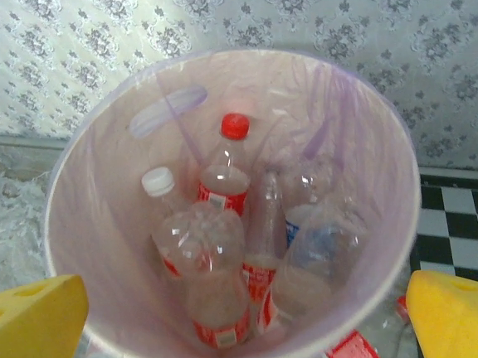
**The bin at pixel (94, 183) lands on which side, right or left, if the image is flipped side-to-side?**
right

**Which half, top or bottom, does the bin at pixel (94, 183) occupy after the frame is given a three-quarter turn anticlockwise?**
top

